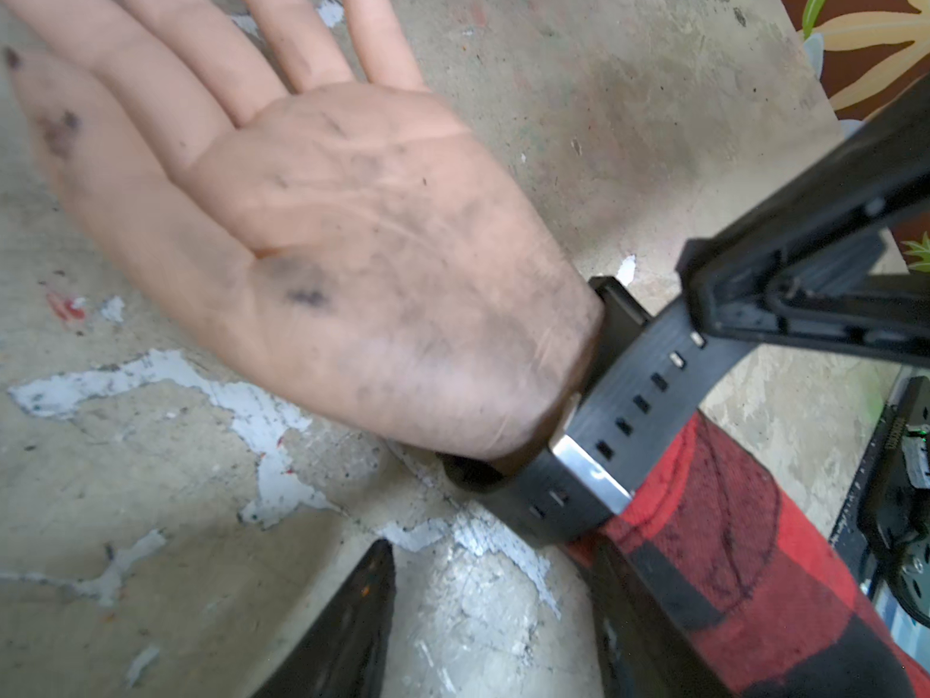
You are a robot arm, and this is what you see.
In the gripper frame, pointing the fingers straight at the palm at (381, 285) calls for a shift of 24 mm left and 59 mm up.
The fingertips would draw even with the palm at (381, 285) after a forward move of 15 mm.
